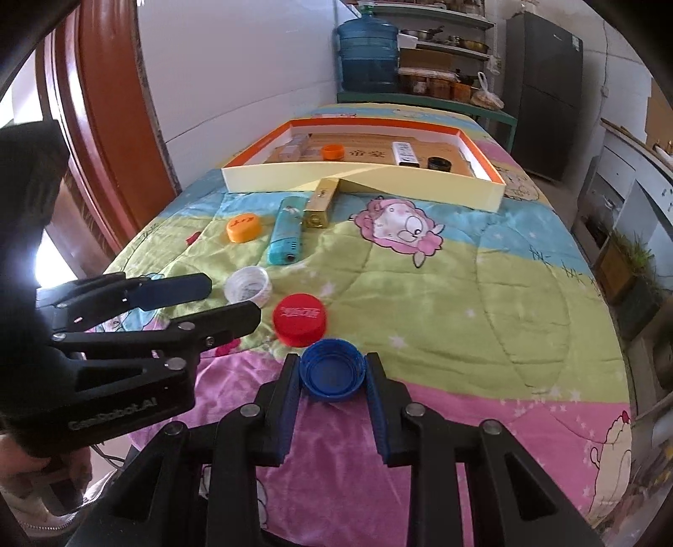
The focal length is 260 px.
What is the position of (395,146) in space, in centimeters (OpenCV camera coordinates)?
(8.3, -19.8, 29.8)

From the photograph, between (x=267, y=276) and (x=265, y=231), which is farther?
(x=265, y=231)

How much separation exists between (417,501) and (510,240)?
22.4 centimetres

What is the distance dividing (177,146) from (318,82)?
681mm

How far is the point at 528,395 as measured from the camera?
0.345 feet

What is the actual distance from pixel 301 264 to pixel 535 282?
18.0 centimetres

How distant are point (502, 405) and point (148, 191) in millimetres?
408

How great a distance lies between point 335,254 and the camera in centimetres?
18.1

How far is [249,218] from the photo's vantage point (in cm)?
20.9

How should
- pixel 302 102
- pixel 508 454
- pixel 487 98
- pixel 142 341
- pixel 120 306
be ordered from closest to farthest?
pixel 508 454
pixel 142 341
pixel 120 306
pixel 302 102
pixel 487 98

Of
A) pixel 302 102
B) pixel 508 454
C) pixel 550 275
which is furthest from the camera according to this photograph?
pixel 302 102

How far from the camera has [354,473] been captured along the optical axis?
9.3cm

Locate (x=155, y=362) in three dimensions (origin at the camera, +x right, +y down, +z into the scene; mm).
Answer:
(-59, 23, 69)

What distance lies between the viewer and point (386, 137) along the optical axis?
363mm

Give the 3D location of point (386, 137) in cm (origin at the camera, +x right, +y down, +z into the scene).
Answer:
(8.7, -25.7, 36.3)

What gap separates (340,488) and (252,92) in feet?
1.950

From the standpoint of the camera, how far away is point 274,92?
1.487 feet

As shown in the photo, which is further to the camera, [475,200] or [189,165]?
[189,165]

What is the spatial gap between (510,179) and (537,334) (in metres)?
0.263

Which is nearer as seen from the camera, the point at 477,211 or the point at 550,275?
the point at 550,275

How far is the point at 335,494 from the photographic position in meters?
0.086

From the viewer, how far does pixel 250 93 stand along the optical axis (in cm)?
37.9

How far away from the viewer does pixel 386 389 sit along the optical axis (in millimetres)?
92
